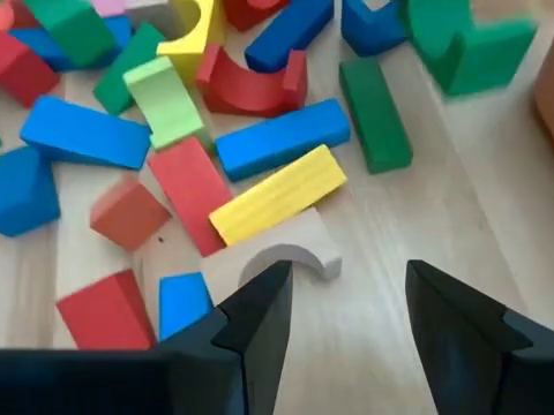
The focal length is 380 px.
Find the depth of the red block located at (193, 189). Measure in m. No need to be exact. Digits only.
Answer: 0.20
In the actual world, the point at (4, 250) is how far from the pale arch located at (302, 232), in m? No need to be exact. Digits only.
Answer: 0.17
Which is farther away in this picture, the point at (429, 47) or the pale arch located at (302, 232)?
Answer: pale arch located at (302, 232)
Which one is more distant from the lens: the yellow bar located at (277, 193) or the point at (4, 250)?
Answer: point at (4, 250)
